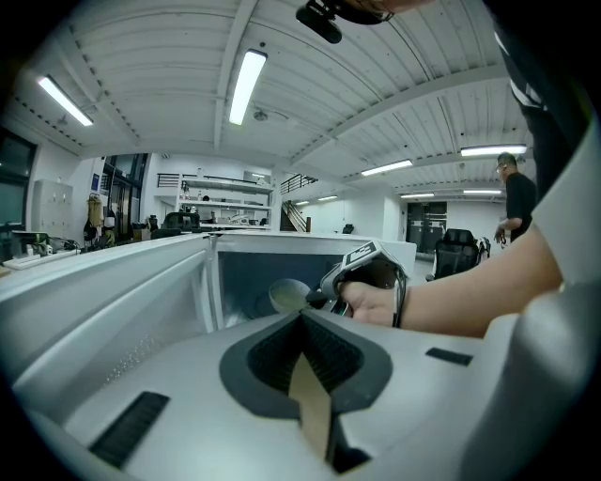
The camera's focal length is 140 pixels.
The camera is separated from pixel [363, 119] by 1725 mm.
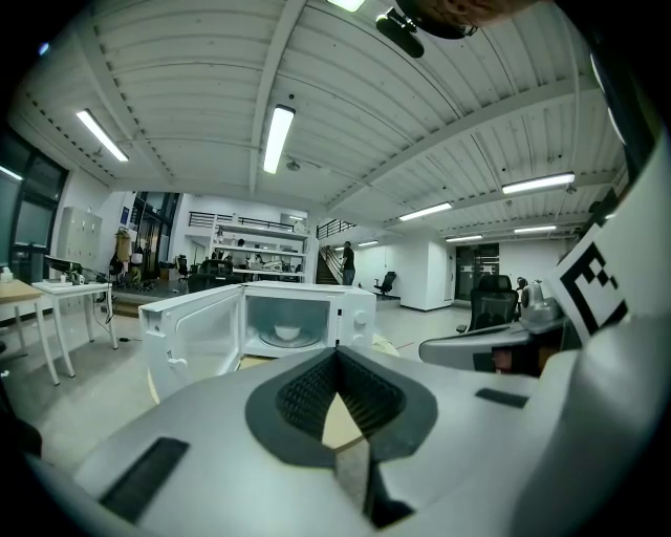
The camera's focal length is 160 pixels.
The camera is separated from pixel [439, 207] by 2778 mm.
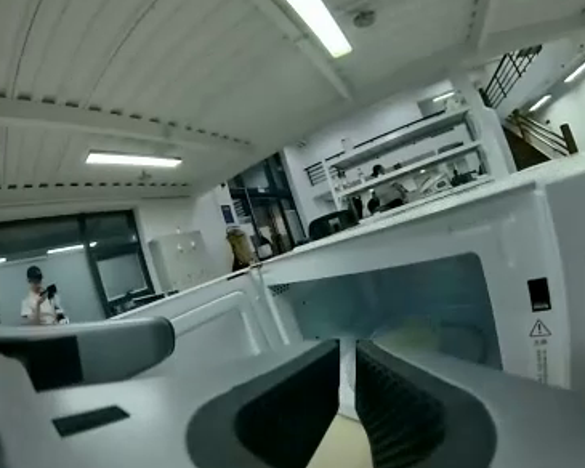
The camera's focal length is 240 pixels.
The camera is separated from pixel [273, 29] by 1796 mm.
